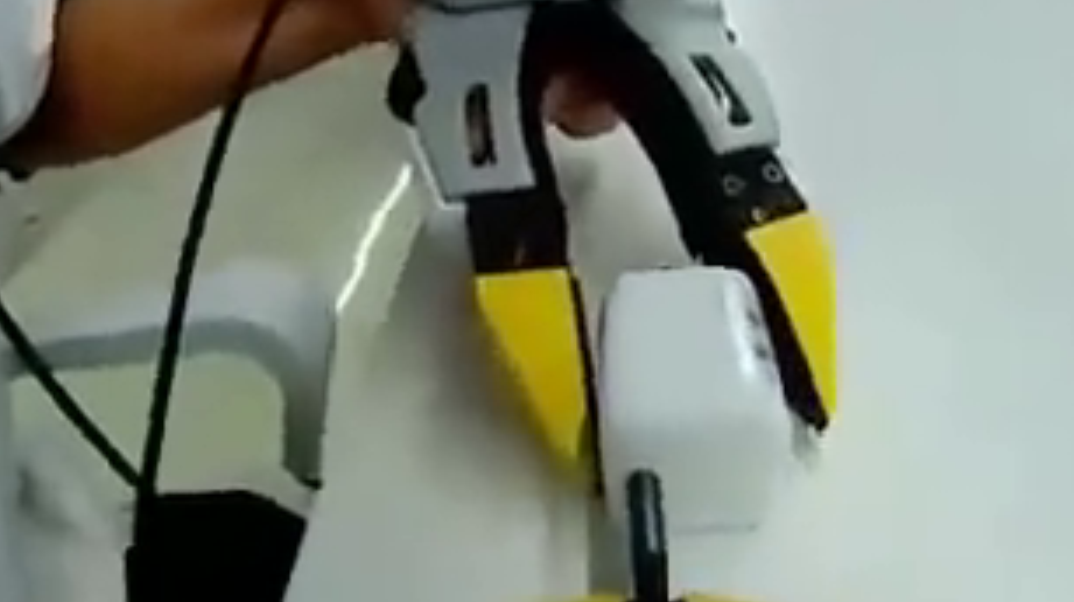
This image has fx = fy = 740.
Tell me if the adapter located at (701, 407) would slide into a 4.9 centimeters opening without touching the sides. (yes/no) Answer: Yes
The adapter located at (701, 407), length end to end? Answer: Around 5.7 centimeters
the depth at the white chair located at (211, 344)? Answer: Around 35.2 centimeters
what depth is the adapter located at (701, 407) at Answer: Around 13.6 centimeters
